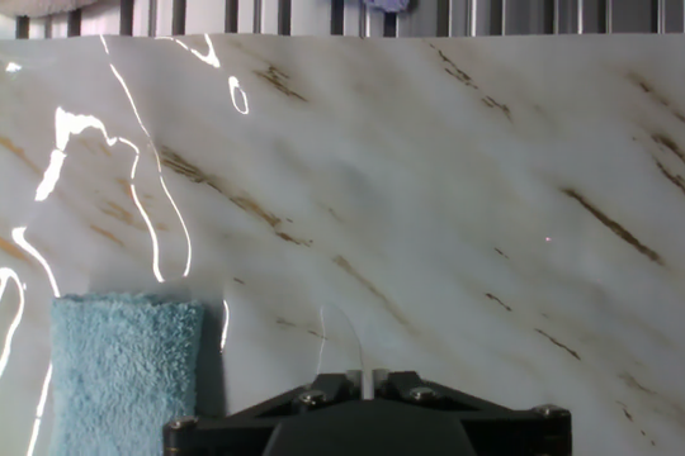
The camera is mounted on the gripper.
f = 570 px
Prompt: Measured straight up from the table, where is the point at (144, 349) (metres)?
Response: Its height is 0.040 m.

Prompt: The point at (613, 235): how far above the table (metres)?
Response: It's 0.000 m up.

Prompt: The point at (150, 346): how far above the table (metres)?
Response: It's 0.039 m up.

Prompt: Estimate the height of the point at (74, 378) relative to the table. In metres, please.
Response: Its height is 0.037 m.

